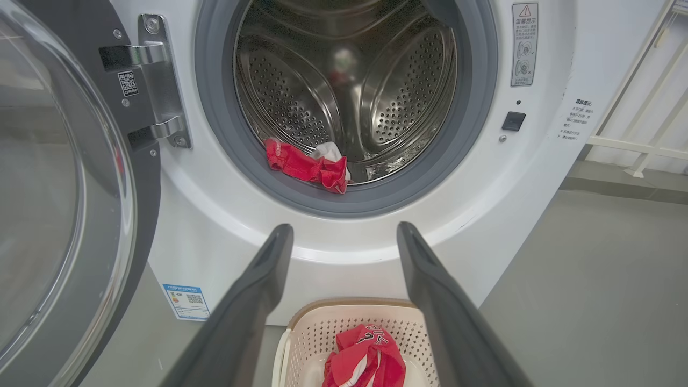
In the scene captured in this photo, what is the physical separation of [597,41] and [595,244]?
36.81 inches

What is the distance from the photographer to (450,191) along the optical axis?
366 millimetres

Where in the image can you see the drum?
(376, 91)

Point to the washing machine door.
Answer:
(64,177)

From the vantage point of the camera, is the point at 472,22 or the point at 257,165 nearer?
the point at 472,22

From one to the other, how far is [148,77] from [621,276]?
121.3cm

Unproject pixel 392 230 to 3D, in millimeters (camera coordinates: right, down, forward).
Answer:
(75, 67, 404)

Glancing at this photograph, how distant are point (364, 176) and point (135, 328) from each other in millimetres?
548

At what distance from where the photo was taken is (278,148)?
0.391 metres

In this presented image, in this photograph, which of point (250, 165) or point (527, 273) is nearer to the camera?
point (250, 165)

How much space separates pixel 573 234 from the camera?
89.8cm

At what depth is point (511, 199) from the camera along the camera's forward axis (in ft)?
1.155

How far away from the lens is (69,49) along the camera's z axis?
6.95 inches

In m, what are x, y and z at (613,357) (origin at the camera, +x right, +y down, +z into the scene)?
(0.599, 0.380, 0.540)

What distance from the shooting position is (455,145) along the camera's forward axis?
1.080 feet

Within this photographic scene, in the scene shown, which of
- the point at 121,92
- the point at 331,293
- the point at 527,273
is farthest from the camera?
the point at 527,273

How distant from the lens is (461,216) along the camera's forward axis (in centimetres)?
37.9

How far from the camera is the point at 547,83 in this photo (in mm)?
284

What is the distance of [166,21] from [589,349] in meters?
0.952
